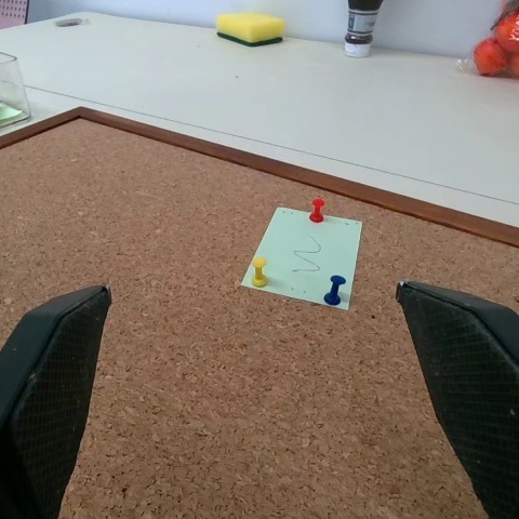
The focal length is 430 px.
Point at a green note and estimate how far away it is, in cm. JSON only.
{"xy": [304, 257], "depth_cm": 21.9}
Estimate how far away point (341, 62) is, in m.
0.55
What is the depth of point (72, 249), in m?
0.23
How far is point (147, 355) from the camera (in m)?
0.17
